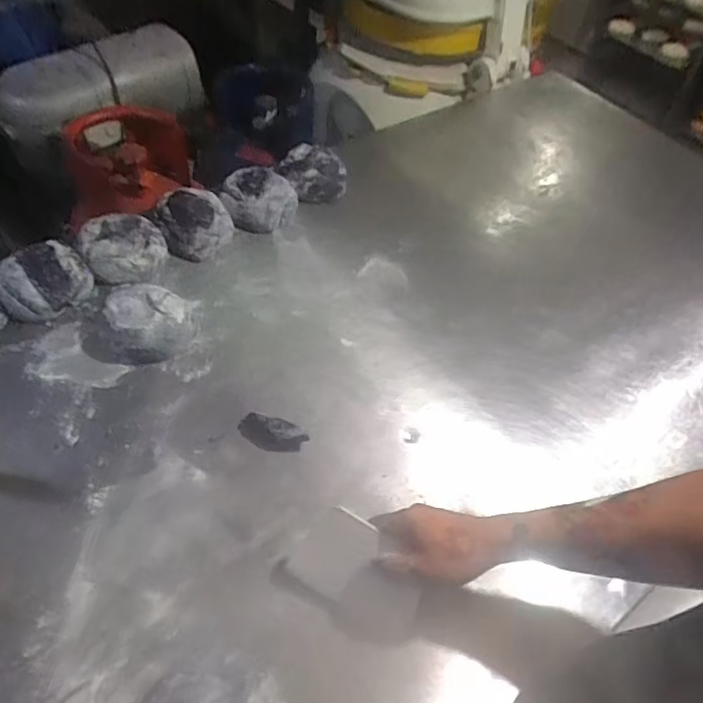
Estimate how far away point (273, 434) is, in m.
0.669
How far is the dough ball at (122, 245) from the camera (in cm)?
83.8
